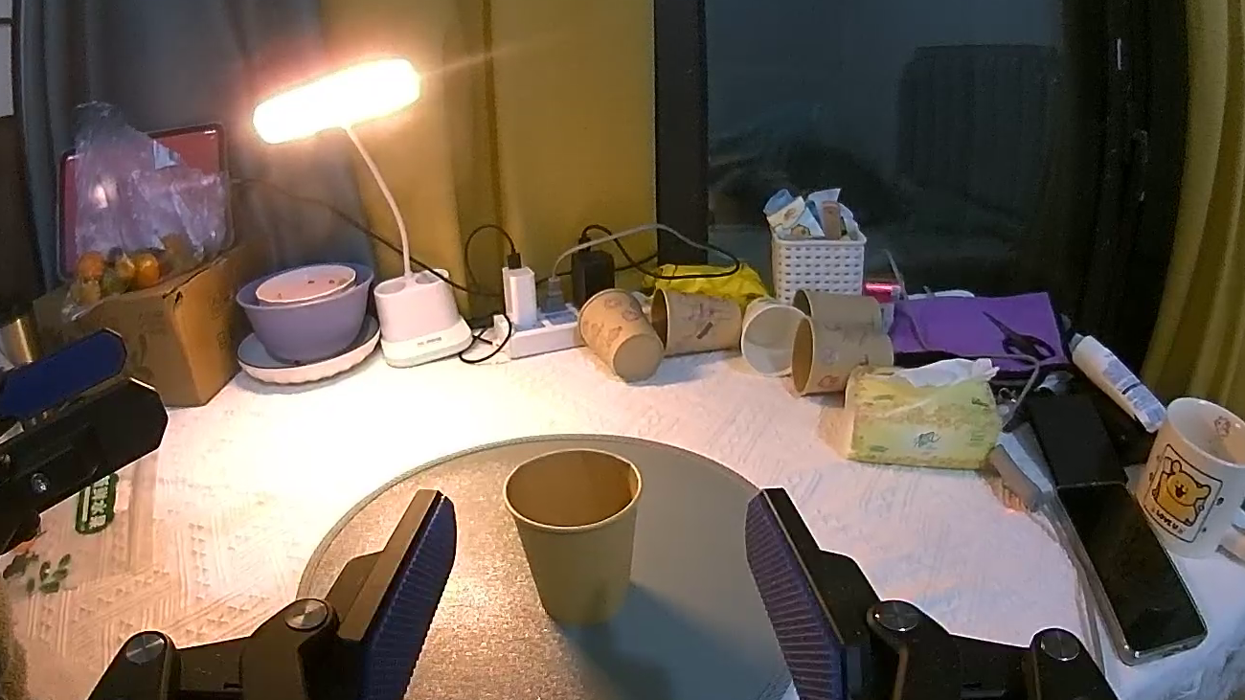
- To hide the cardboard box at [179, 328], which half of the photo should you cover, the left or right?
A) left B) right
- A) left
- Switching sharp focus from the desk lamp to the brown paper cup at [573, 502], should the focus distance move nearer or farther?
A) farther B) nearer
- B) nearer
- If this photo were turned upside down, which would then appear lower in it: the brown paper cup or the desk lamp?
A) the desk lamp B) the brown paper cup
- A) the desk lamp
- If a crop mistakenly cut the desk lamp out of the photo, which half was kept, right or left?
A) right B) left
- A) right
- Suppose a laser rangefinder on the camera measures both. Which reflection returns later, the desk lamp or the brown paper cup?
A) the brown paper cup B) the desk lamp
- B) the desk lamp
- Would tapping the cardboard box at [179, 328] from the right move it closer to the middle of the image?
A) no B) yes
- A) no
